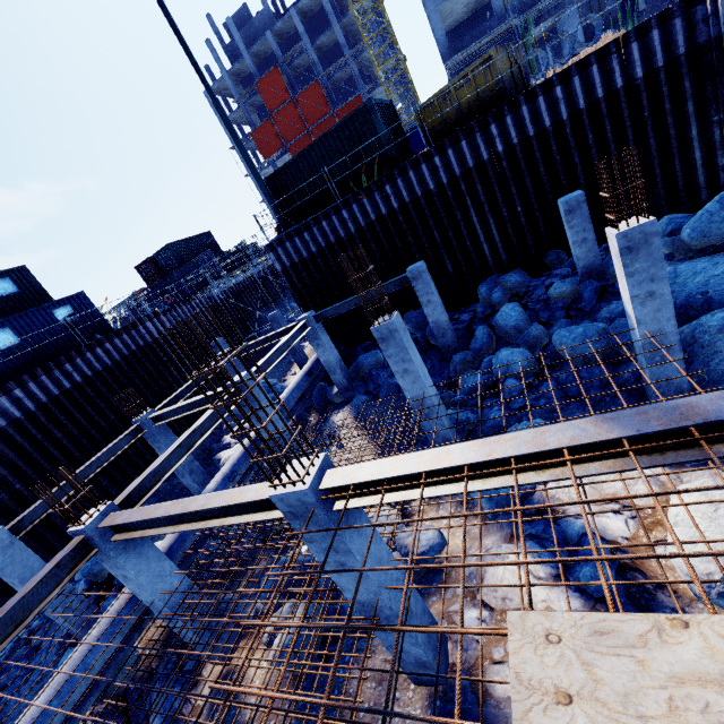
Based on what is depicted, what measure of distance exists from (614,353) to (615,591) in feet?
24.6

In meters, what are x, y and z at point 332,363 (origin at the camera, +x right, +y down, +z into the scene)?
(-1.29, 0.07, 15.52)

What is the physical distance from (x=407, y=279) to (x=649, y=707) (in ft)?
40.7

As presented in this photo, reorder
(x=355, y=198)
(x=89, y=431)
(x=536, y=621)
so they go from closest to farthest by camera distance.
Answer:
1. (x=536, y=621)
2. (x=355, y=198)
3. (x=89, y=431)

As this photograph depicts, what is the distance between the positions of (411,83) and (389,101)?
24166 mm

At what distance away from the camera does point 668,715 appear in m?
1.57

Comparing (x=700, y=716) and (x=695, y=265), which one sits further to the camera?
(x=695, y=265)

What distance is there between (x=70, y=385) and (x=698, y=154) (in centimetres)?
2416

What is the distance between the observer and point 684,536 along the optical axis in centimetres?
463

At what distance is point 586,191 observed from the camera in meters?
12.2

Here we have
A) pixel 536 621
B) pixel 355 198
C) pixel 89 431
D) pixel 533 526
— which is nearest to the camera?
pixel 536 621

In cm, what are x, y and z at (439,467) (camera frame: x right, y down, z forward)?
(78, 106, 362)

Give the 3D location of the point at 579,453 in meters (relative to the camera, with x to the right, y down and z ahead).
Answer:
(1.97, 0.82, 3.27)

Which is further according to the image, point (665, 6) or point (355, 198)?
point (665, 6)

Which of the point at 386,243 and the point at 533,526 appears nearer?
the point at 533,526

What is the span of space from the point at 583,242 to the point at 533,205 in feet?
9.33

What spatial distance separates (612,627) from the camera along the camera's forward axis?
1.91 meters

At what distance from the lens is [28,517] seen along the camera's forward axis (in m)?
9.70

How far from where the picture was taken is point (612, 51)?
413 inches

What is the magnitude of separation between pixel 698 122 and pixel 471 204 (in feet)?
21.9

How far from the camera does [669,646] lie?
1746 millimetres

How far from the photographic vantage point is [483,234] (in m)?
13.8

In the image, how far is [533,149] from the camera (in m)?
12.1
